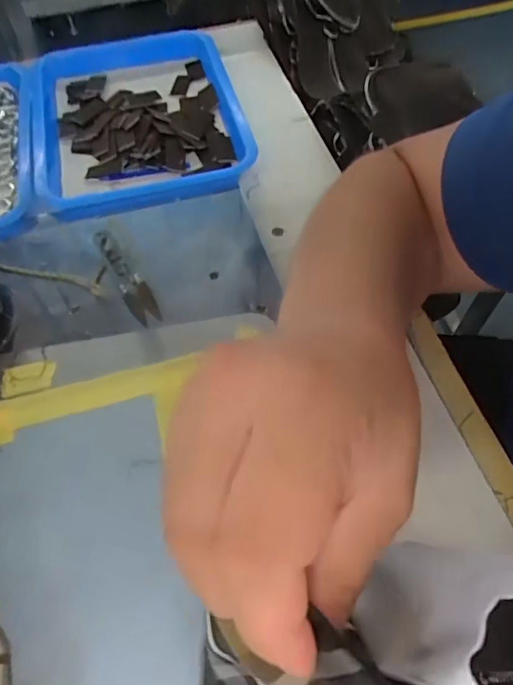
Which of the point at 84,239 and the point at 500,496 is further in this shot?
the point at 84,239

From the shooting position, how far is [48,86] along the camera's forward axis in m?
0.585

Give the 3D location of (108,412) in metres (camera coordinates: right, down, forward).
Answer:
(-0.107, 0.051, 0.353)

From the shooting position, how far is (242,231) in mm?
452

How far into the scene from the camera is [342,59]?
0.689 m

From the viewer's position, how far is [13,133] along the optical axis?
531 mm

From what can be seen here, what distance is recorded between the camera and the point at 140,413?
1.141ft

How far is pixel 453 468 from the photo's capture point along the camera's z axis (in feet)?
1.152

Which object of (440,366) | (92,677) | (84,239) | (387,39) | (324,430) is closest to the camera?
(324,430)

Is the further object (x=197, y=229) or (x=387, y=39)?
(x=387, y=39)

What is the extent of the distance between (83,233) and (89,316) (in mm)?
86

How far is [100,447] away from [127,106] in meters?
0.416

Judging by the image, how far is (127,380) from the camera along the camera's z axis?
1.192ft

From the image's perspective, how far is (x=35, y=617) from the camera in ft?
0.953

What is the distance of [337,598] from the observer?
0.149 meters

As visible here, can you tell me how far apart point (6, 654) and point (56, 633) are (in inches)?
1.19

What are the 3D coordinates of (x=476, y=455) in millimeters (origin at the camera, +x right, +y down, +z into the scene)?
(160, 82, 356)

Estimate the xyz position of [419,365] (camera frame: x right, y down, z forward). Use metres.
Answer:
(0.130, 0.018, 0.388)

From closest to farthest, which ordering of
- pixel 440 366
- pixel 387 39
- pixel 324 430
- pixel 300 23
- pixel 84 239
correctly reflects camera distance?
pixel 324 430, pixel 440 366, pixel 84 239, pixel 300 23, pixel 387 39

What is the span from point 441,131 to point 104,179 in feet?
1.093

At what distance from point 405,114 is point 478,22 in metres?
2.116

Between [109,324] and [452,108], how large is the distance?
381 mm

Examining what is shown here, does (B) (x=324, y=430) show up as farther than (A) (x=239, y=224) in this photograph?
No
